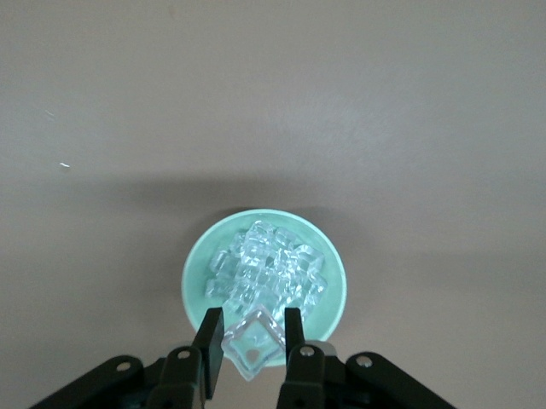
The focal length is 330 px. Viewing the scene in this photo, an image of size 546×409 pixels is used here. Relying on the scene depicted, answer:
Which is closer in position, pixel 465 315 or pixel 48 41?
pixel 48 41

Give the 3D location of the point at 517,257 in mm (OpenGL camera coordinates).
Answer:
(234, -50, -316)

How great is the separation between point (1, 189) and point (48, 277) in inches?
3.78

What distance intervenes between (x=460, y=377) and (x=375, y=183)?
219 millimetres

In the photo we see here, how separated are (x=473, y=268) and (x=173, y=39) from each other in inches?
13.95

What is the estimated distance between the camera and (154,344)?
335 mm

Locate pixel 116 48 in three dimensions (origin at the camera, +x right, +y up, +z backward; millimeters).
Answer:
(-144, 143, -297)

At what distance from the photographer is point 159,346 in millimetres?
335

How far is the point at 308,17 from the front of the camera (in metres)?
0.29

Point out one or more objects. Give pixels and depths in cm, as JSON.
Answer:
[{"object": "single ice cube", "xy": [252, 342], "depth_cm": 18.6}]

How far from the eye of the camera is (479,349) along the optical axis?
0.33 metres

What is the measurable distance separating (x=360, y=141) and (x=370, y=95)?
4.3cm

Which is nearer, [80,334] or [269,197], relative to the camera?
[269,197]

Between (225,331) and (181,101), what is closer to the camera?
(225,331)

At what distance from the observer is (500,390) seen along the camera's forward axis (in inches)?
13.18

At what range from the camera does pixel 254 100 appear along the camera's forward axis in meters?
0.30

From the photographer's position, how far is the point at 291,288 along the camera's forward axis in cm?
30.2

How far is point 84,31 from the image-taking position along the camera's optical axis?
0.968 ft
